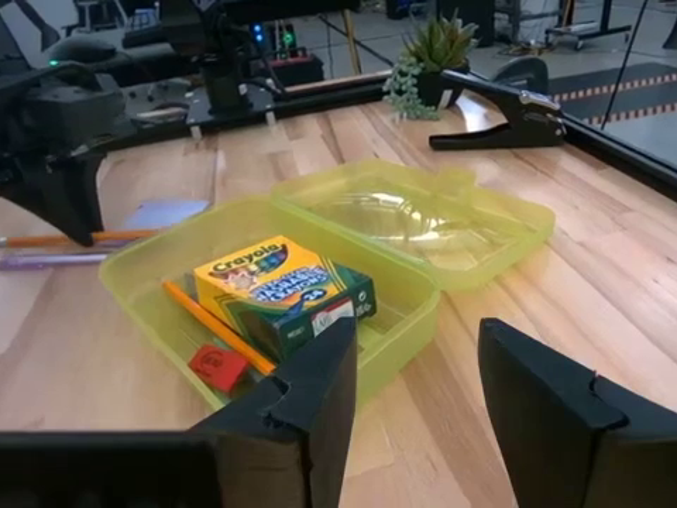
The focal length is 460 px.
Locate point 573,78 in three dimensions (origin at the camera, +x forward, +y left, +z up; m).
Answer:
(3.031, -1.640, 1.227)

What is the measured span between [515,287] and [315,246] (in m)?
0.150

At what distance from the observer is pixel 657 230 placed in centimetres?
33.0

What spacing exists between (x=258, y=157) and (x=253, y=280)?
30.7 centimetres

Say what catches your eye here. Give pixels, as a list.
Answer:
- yellow case (398, 247)

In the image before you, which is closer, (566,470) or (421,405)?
(566,470)

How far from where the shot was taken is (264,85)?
715 mm

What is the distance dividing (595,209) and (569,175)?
6.7 centimetres

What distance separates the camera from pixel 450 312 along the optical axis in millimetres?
294

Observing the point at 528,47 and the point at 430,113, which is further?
the point at 528,47

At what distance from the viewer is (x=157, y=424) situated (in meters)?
0.258

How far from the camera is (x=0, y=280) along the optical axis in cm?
41.5

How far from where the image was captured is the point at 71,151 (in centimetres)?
37.5

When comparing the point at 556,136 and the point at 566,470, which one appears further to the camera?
the point at 556,136

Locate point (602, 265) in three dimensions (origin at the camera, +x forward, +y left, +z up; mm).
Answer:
(306, -188, -8)

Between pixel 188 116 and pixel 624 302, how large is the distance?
598mm

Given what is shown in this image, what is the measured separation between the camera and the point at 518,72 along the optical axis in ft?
1.987

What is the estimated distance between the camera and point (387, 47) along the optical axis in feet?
12.242
